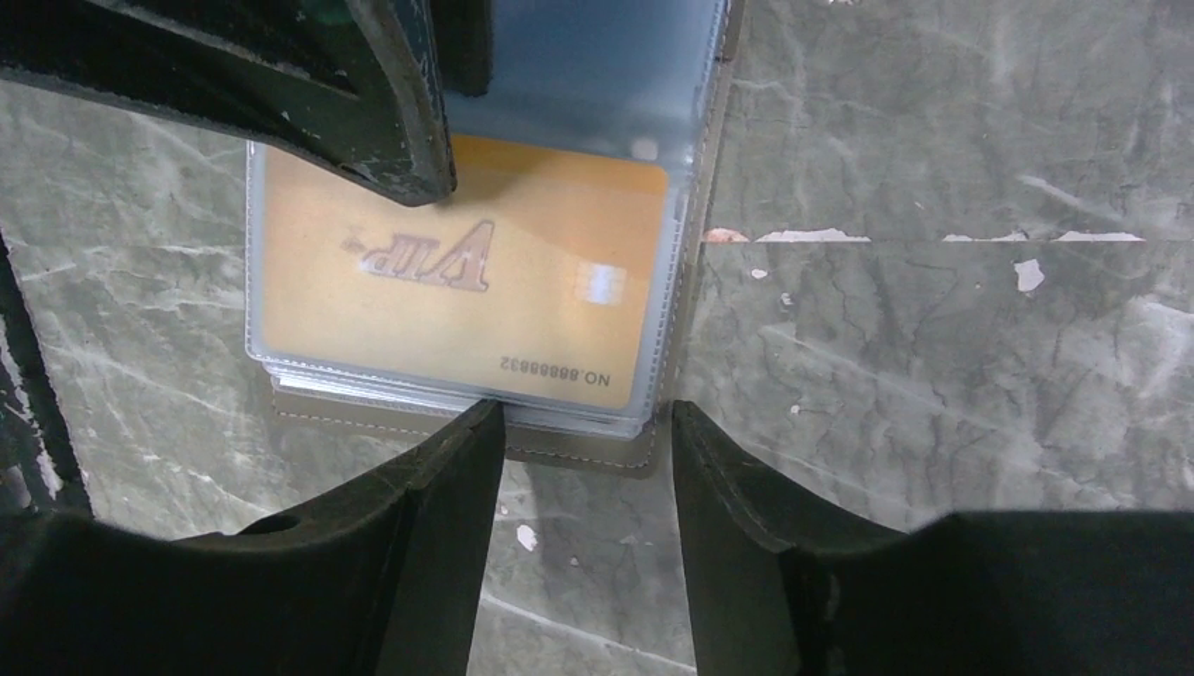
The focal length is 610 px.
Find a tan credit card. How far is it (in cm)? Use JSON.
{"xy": [479, 289], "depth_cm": 13.5}
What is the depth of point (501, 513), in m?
0.171
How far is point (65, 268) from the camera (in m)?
0.159
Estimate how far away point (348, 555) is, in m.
0.061
